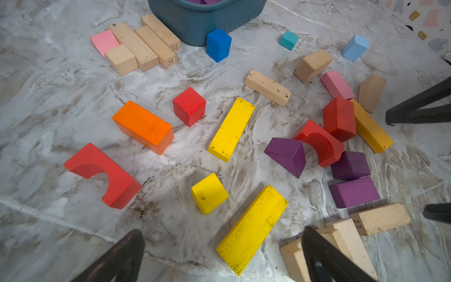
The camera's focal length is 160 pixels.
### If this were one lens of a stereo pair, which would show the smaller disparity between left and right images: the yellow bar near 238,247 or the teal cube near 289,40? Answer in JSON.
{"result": "the teal cube"}

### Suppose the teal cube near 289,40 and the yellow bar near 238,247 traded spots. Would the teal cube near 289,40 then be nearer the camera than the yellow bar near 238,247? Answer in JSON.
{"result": "yes"}

